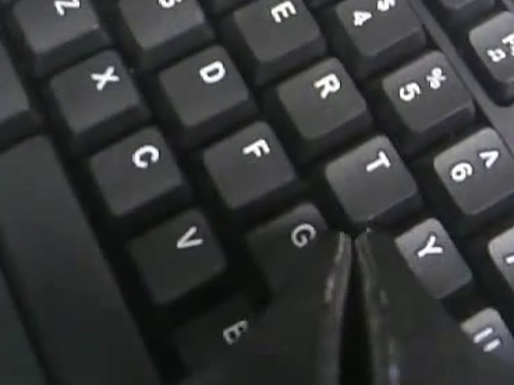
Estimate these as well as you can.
Give the distance from the end effector fingertips to the keyboard @ 211,77. No need to be exact.

About 5 centimeters

